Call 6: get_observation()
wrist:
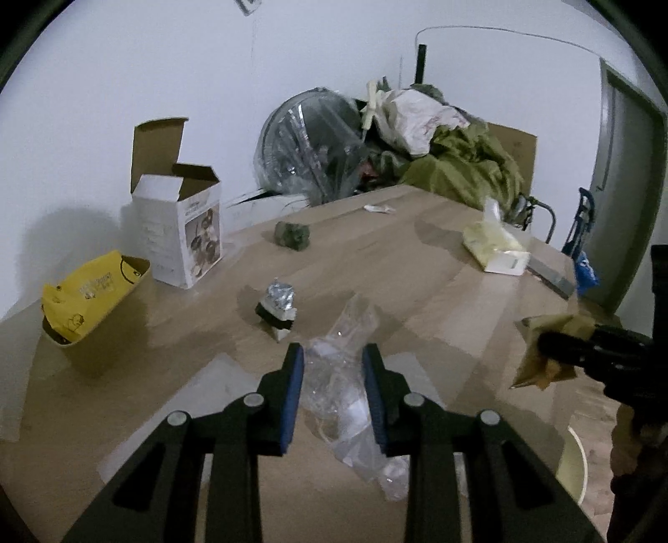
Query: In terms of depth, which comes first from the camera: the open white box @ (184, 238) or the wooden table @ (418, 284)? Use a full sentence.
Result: Of the open white box @ (184, 238) and the wooden table @ (418, 284), the lower depth value goes to the open white box.
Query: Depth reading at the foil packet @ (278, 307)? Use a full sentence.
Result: The range from the camera to the foil packet @ (278, 307) is 25.2 centimeters.
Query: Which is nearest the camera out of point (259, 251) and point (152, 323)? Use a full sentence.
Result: Between point (259, 251) and point (152, 323), the one that comes first in depth is point (152, 323).
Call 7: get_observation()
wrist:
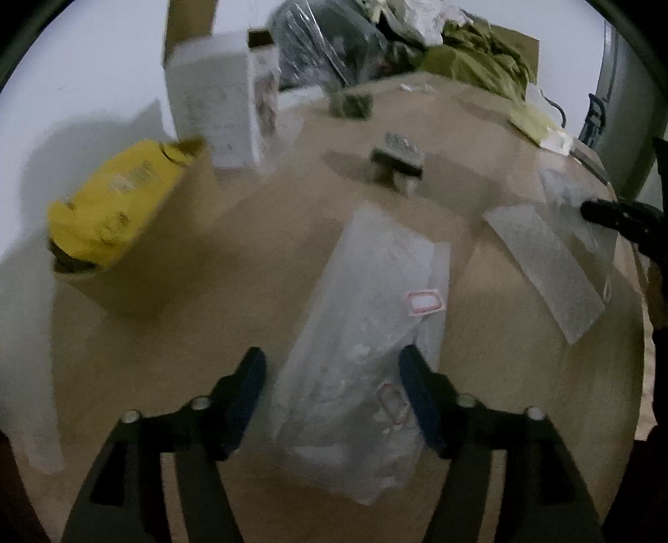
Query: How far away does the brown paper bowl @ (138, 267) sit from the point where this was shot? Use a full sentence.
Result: Along the camera's viewing axis, the brown paper bowl @ (138, 267) is 13.2 centimeters out.
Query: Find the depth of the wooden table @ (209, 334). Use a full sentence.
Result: Measured from the camera, the wooden table @ (209, 334) is 14.7 centimeters away.
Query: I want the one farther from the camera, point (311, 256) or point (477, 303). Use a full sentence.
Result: In this photo, of point (311, 256) and point (477, 303), the more distant one is point (311, 256).
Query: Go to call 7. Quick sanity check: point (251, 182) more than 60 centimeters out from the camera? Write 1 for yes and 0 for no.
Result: 0
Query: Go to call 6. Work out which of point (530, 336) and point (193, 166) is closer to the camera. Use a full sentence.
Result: Depth-wise, of point (530, 336) and point (193, 166), the nearer is point (530, 336).
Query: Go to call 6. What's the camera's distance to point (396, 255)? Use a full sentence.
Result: In camera coordinates, point (396, 255) has a depth of 43.1 centimeters.
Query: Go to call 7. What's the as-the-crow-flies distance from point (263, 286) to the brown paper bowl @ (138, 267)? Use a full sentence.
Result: Going straight from point (263, 286) to the brown paper bowl @ (138, 267) covers 8.7 centimeters.
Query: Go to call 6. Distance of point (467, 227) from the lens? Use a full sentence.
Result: From the look of it, point (467, 227) is 47.2 centimeters from the camera.
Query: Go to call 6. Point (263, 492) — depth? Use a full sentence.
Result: Point (263, 492) is at a depth of 13.6 centimeters.
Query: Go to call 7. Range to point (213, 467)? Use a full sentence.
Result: The camera is separated from point (213, 467) by 4.8 centimeters.
